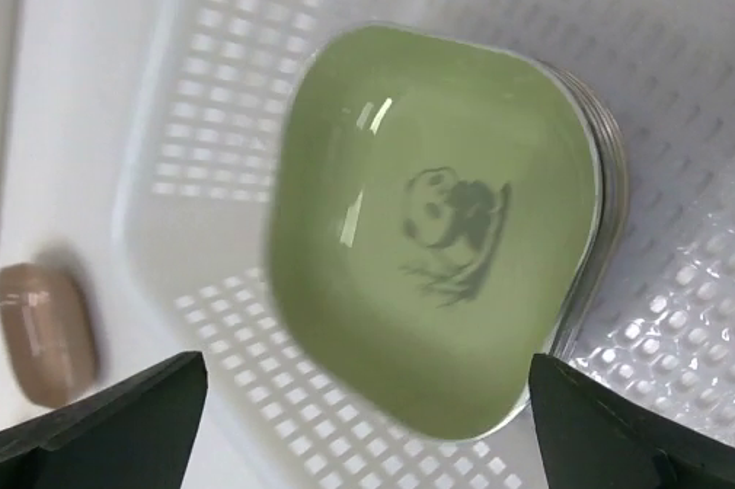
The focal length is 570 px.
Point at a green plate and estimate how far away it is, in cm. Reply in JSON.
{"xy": [437, 213], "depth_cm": 25.5}
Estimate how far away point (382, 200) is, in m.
0.267
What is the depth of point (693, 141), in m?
0.210
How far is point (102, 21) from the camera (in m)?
0.433
